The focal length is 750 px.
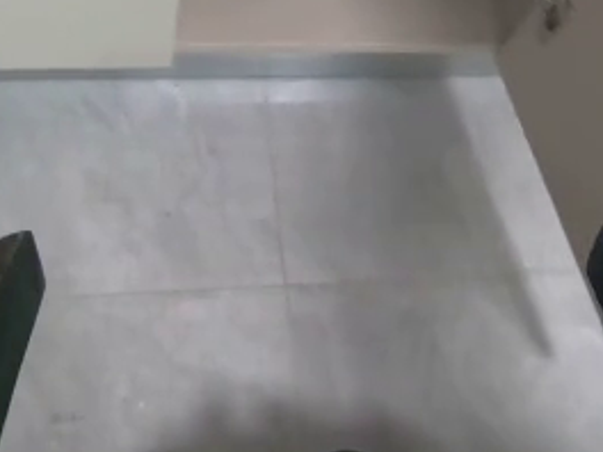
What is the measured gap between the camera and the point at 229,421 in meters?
0.779

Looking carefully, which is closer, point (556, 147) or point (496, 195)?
point (556, 147)

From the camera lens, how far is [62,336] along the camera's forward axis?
2.526ft

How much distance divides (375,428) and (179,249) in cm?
29.7

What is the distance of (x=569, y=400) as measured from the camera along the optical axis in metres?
0.882

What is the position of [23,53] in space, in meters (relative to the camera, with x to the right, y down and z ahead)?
(-0.276, -0.170, 0.727)

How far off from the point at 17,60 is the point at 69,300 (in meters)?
0.253

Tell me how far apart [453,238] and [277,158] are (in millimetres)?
238

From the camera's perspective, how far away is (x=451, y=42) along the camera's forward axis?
0.846m

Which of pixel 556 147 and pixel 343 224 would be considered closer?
pixel 556 147

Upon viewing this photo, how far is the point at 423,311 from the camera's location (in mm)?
876

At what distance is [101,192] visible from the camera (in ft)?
2.736

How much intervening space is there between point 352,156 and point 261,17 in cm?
21.6

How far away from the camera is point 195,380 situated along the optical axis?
0.786 m

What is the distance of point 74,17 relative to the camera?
690mm

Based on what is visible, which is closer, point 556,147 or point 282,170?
point 556,147

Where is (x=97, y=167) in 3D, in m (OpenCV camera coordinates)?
(-0.238, -0.066, 0.843)

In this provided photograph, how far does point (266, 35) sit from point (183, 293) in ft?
0.957

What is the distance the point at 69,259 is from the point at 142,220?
93mm

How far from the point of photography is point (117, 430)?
750 mm

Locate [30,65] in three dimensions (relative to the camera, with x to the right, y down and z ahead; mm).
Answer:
(-276, -162, 744)
